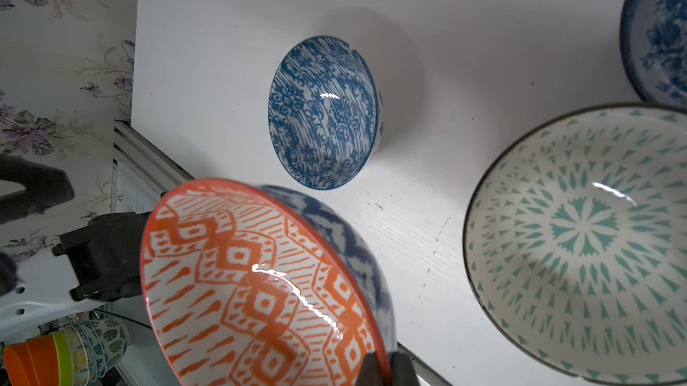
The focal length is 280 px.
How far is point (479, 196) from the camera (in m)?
0.140
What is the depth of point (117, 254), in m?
0.296
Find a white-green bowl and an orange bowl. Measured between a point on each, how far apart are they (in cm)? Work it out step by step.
White-green bowl: at (619, 242), depth ≈ 15.7 cm
Orange bowl: at (256, 306), depth ≈ 15.0 cm
Gap in the image plane ≈ 20.2 cm
Depth gap = 15.7 - 15.0 = 0.7 cm
Straight-line distance = √(gap in the image plane² + depth gap²) = √(20.2² + 0.7²) = 20.2 cm
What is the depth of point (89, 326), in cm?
55.6
